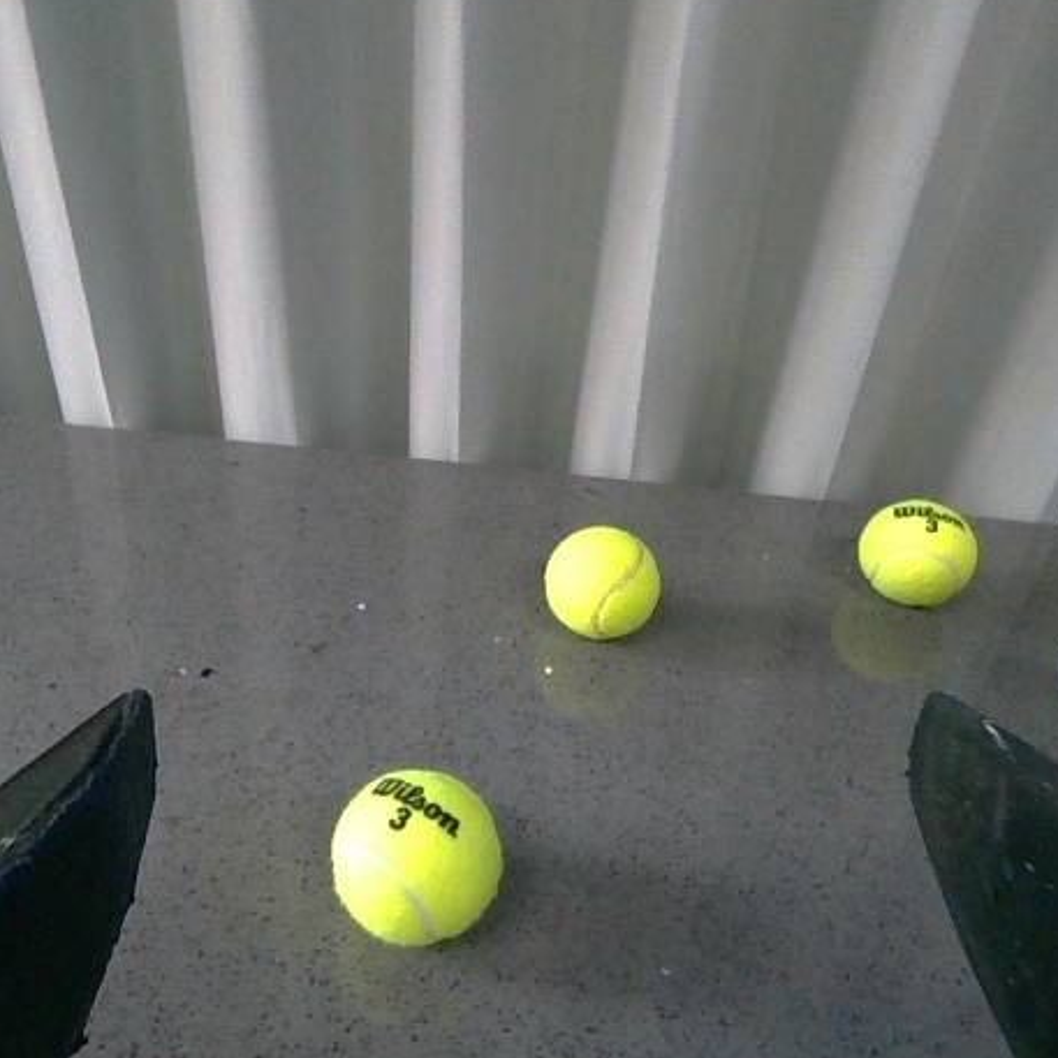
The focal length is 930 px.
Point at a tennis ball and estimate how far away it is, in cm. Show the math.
Pixel: (420, 857)
Edges: (355, 796), (477, 918)
Size in pixels = √((477 - 355)² + (918 - 796)²) = 173 px
True size ≈ 6.5 cm
Distance = focal length · true size / size in pixels = 930 · 6.5 / 173 = 34.9 cm
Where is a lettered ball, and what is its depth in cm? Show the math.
Pixel: (917, 547)
Edges: (919, 501), (919, 605)
Size in pixels = 605 - 501 = 104 px
True size ≈ 6.7 cm
Distance = focal length · true size / size in pixels = 930 · 6.7 / 104 = 59.9 cm
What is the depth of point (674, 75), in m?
0.572
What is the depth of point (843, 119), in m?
0.583
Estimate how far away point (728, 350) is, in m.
0.673
